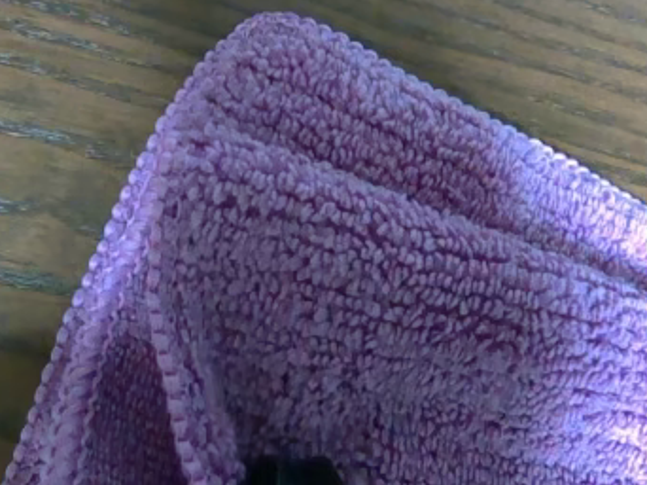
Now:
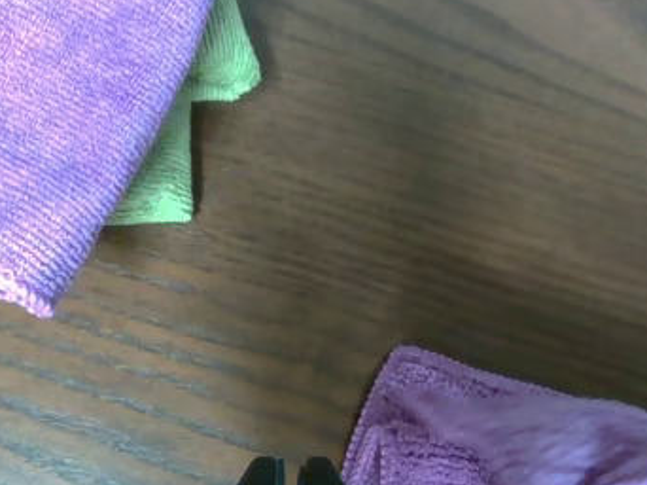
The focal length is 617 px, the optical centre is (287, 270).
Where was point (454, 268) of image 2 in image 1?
[355, 1]
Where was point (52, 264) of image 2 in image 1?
out of view
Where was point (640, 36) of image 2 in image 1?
out of view
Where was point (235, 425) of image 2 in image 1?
out of view
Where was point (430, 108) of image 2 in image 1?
out of view
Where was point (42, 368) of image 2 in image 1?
out of view
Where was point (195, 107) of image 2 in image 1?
out of view
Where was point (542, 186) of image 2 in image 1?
out of view
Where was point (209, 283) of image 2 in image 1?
out of view
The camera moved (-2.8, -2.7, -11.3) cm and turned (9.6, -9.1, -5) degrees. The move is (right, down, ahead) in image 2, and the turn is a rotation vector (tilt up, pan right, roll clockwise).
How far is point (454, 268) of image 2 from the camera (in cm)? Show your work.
Same point in image 1: (355, 1)
Lens distortion: small
Without the rotation = (355, 1) rotated by (-9.6, 9.1, 5) degrees = (469, 121)
Disparity in y = 121 - 268 = -147 px
Pixels from centre = 121 - 270 = -149 px
Depth = (focal length * move down - pixels from centre * move ahead) / disparity = (617 * (-2.7) - (-149) * (-11.3)) / (-147) = (-1665.9 - 1683.7) / (-147) = -3349.6 / (-147) = 22.8 cm
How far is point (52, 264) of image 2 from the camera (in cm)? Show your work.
Same point in image 1: out of view, so can't triangulate
Estimated depth ~ 14.9 cm
